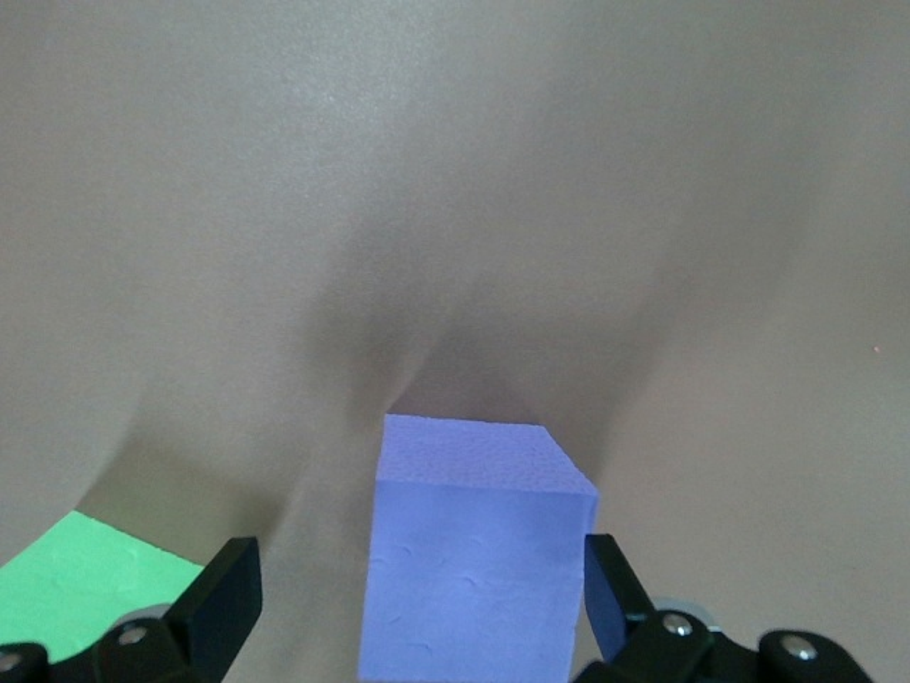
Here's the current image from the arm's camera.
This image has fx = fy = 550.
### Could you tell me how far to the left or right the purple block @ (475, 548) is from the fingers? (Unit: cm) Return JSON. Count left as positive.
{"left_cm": -1.5}

